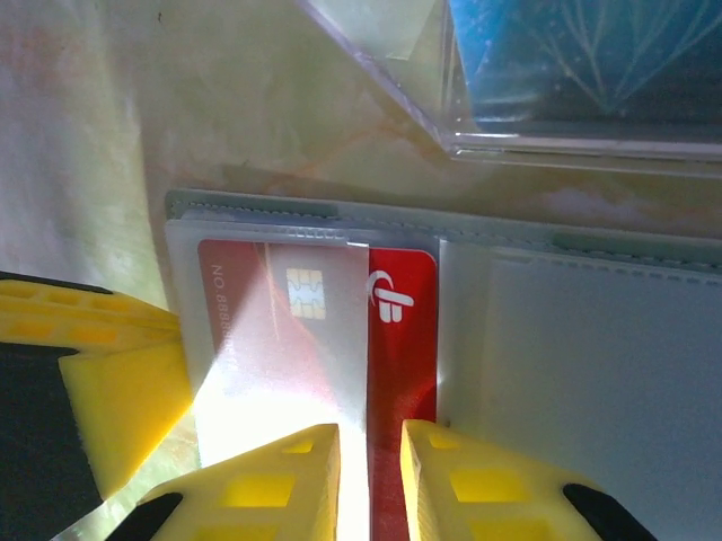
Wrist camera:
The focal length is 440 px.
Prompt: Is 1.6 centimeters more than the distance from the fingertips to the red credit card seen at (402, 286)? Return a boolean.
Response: false

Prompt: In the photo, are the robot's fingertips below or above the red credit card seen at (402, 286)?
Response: below

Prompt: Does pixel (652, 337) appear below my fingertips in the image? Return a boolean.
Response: false

